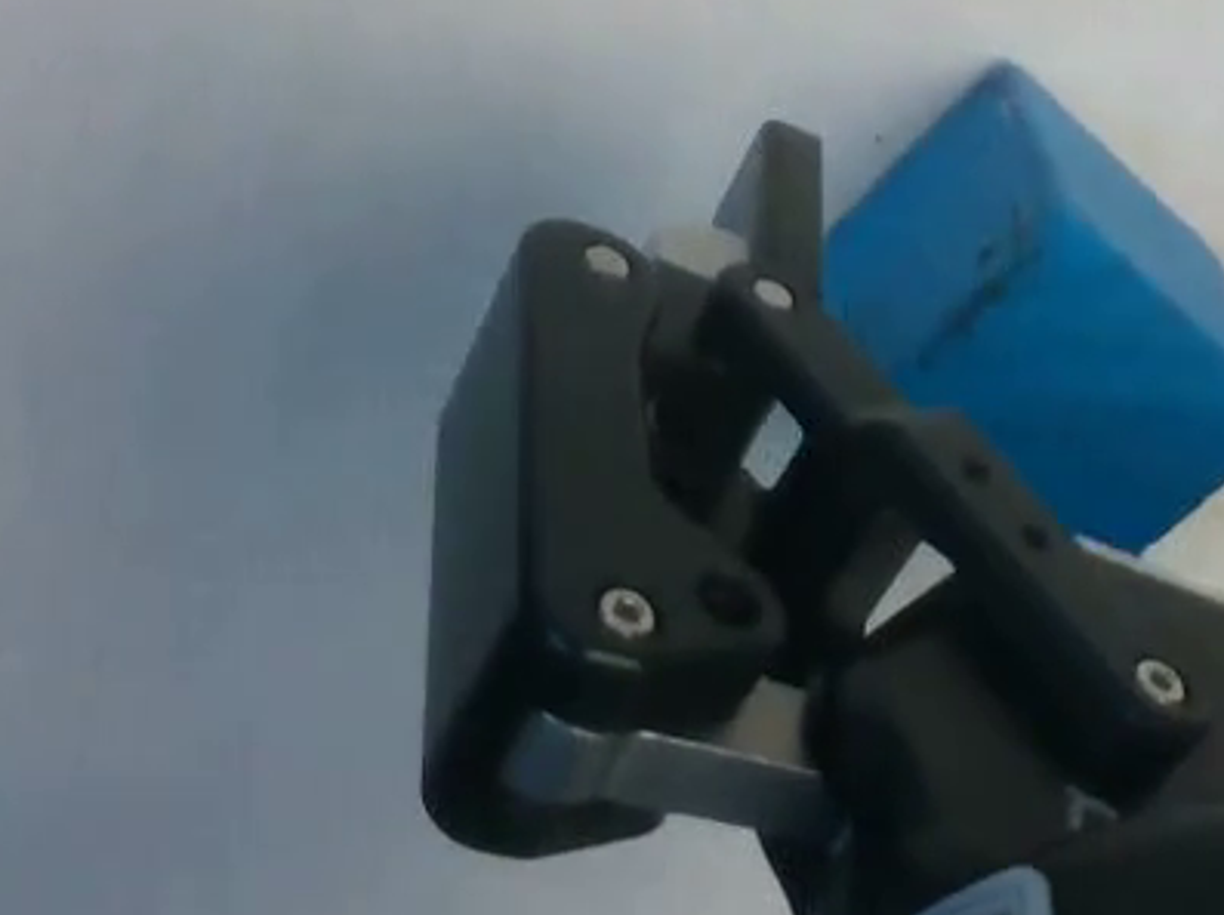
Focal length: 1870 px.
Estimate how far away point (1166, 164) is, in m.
0.289
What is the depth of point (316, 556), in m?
0.323
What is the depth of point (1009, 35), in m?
0.276
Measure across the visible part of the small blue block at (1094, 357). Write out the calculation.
Real size ≈ 6.9 cm
Edge pixels: (898, 161), (1219, 481)
Apparent size = √((1219 - 898)² + (481 - 161)²) = 453 px
